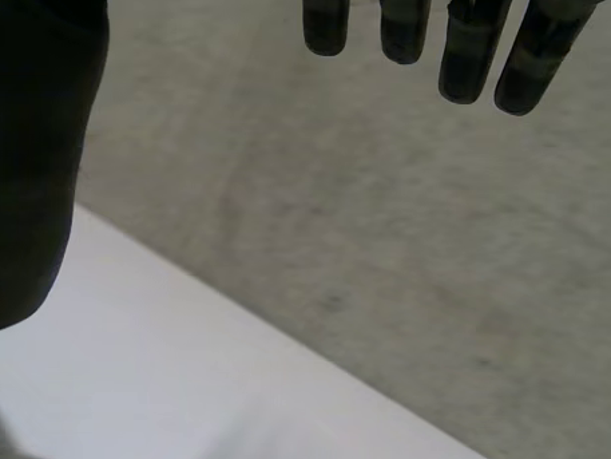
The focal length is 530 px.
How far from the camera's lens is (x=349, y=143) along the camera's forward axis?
0.67 metres

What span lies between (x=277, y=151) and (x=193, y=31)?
0.20 m

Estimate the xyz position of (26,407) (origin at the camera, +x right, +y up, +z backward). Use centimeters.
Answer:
(-23.0, -14.6, -42.3)

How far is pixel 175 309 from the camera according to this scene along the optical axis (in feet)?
2.11

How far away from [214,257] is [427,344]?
308mm

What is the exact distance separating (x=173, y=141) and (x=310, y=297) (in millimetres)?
286

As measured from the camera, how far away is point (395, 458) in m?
0.58

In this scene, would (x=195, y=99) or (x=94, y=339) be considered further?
(x=195, y=99)

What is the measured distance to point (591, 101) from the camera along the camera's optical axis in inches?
23.09

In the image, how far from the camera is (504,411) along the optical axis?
2.148 ft

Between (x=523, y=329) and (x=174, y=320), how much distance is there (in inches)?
16.60

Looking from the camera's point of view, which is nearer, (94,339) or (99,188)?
(94,339)

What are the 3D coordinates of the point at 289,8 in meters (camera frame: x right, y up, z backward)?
(-0.020, 0.275, -0.667)

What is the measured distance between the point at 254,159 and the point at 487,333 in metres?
0.37

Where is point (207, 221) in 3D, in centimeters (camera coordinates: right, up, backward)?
(-13.5, 1.1, -73.1)

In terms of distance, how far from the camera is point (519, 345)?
0.64 m

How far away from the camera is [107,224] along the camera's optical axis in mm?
761

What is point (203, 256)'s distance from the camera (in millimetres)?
738

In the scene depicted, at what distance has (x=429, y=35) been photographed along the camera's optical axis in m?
0.62

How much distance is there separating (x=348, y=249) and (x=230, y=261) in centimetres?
16.6
